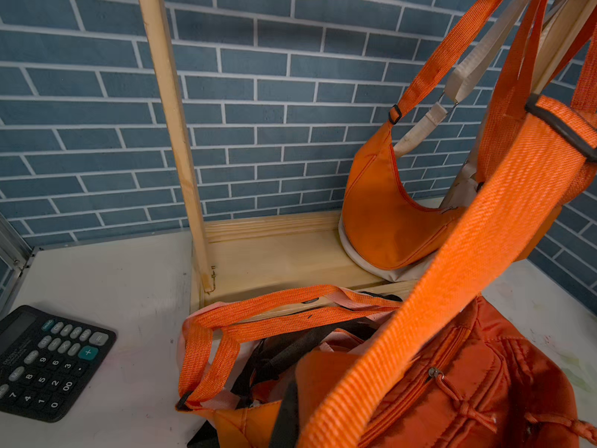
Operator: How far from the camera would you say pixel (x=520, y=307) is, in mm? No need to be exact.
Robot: That's 532 mm.
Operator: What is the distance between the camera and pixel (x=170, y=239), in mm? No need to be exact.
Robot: Around 554 mm.
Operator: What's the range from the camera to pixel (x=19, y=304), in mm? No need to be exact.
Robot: 414 mm.
